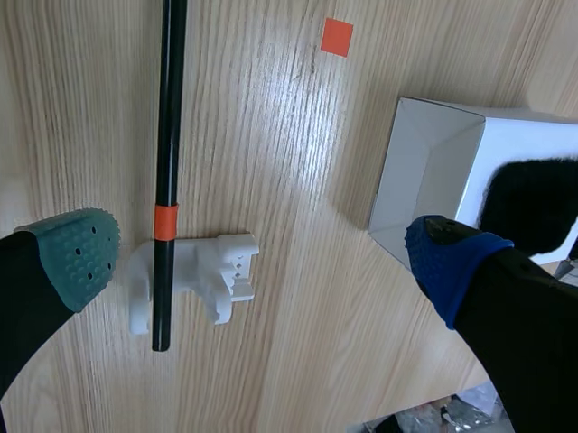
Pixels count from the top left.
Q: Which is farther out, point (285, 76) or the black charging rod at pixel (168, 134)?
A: Point (285, 76) is further away.
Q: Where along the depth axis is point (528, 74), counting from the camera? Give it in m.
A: Around 0.290 m.
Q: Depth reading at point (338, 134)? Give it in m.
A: It's roughly 0.252 m from the lens.
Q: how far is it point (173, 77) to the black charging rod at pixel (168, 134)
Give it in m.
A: Close to 0.029 m.
